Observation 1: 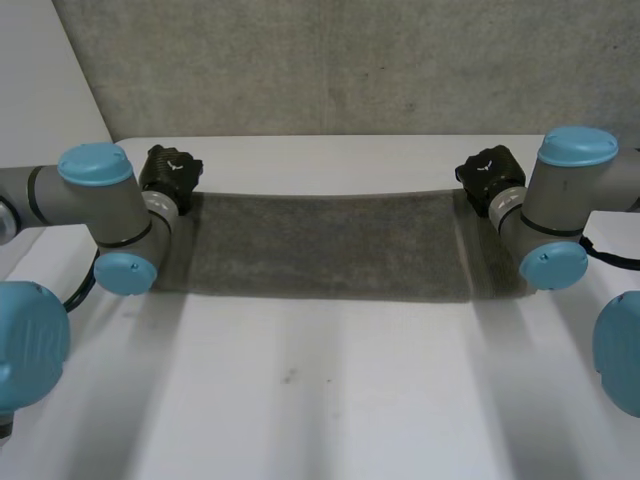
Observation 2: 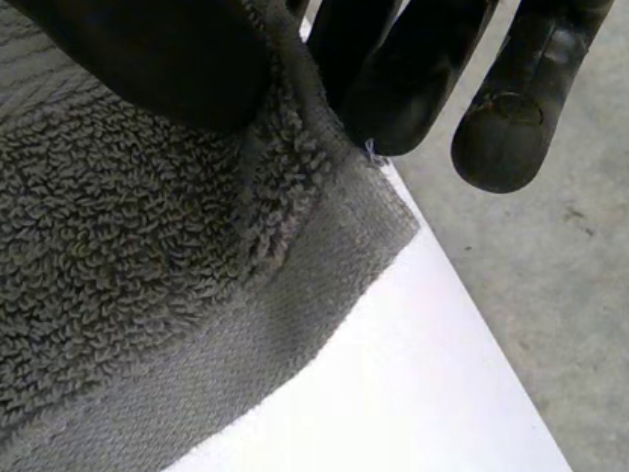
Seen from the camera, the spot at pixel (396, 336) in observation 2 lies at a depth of thirty-nine centimetres.
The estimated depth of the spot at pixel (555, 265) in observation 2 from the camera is forty-nine centimetres.
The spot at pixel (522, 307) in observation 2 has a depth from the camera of fifty-one centimetres.
